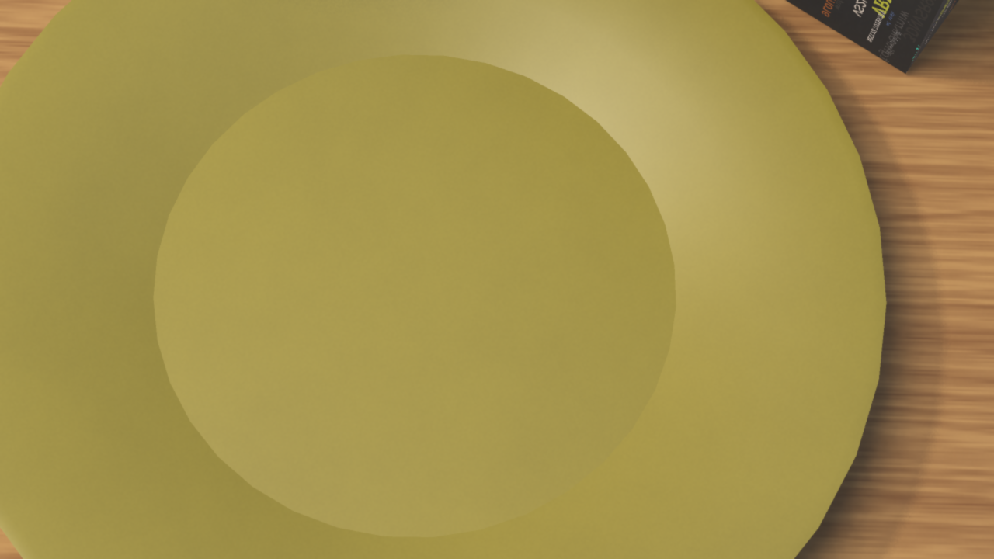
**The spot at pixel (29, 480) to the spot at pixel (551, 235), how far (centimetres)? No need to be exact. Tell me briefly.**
They're about 13 cm apart.

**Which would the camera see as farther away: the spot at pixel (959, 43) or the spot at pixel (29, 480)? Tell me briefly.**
The spot at pixel (959, 43) is further away.

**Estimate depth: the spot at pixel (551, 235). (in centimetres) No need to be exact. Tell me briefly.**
It's roughly 40 cm from the lens.

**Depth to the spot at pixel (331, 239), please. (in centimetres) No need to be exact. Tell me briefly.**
Roughly 39 cm.

